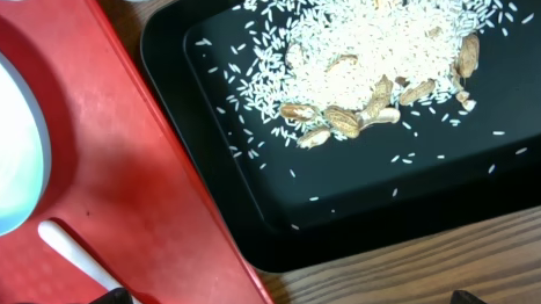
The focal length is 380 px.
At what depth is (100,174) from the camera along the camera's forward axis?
30.8 cm

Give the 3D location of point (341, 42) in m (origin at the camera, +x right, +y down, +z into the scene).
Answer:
(0.045, -0.069, 0.239)

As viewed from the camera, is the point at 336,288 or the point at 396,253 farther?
the point at 336,288

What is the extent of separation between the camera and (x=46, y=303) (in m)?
0.368

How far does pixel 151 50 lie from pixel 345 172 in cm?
15.1

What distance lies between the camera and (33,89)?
0.294 metres

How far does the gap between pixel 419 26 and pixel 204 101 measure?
149 mm

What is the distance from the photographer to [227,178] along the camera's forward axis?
27.4 cm

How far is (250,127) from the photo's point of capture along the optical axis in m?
0.271

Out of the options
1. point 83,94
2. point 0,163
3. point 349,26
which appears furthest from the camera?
point 0,163

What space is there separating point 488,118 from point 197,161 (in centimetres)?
19.2

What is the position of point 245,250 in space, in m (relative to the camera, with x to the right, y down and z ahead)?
(-0.018, 0.070, 0.267)

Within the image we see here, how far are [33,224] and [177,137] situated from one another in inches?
6.68

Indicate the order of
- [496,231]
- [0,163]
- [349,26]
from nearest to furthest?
[349,26] → [496,231] → [0,163]

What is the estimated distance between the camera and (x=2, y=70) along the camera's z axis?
27.7 cm

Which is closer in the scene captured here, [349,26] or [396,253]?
[349,26]

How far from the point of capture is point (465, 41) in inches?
8.83

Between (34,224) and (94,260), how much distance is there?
62mm

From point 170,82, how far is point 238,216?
0.338ft

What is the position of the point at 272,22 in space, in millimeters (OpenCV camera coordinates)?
(2, -82, 245)

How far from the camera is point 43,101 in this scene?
296mm

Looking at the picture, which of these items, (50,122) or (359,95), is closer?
(359,95)

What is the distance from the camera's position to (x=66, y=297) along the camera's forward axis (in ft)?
1.182
